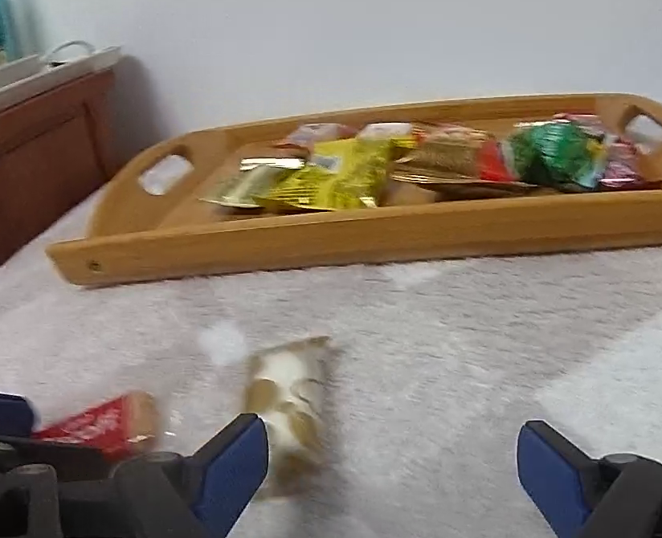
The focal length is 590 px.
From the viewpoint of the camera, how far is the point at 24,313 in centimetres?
33.4

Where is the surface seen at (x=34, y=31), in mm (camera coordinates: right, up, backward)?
(-428, 333, -730)

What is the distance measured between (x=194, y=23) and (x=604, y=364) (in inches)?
25.41

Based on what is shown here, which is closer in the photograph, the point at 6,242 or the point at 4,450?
the point at 4,450

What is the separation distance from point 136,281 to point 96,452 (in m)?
0.15

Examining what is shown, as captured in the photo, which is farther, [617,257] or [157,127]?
[157,127]

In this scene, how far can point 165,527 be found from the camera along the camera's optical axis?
0.07m

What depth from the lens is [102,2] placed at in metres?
0.69

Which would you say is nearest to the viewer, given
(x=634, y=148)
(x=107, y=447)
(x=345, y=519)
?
(x=345, y=519)

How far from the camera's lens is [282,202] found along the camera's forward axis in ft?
1.12

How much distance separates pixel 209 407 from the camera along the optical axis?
220mm

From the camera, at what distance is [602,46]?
58.2 centimetres

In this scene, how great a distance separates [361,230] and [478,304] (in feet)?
0.22

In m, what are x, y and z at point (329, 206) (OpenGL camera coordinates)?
(-0.001, 0.034, -0.326)

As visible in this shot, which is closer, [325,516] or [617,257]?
[325,516]

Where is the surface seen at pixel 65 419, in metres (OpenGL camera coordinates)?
(-0.105, -0.058, -0.214)

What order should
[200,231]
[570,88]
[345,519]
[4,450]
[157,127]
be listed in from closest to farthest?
[4,450] < [345,519] < [200,231] < [570,88] < [157,127]

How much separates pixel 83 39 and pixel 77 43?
1.3 cm

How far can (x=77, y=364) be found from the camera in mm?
265

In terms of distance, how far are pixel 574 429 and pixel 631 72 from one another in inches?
21.85

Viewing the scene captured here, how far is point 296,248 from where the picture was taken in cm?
29.4

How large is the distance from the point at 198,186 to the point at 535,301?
0.914 ft

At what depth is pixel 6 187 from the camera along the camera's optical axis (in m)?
0.51
